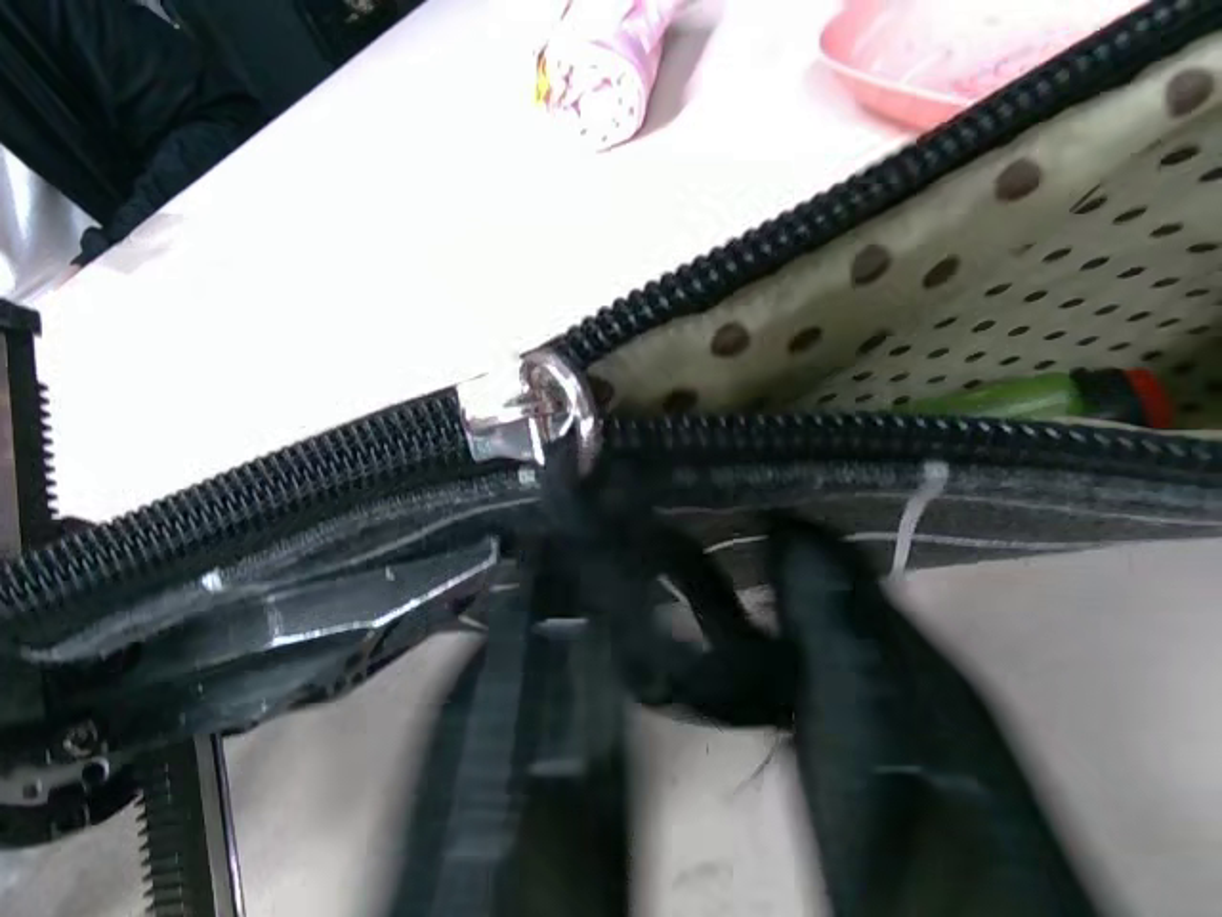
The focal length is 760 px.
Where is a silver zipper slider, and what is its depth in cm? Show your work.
Position in the image: (531, 402)
Edge pixels: (466, 438), (595, 403)
Span in the image = sqrt((595 - 466)^2 + (438 - 403)^2) = 134 px
Actual span: about 1.2 cm
Depth = focal length * actual span / span in the image = 760 * 1.2 / 134 = 6.8 cm
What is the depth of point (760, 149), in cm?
32.4
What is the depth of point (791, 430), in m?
0.07
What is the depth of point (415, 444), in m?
0.07
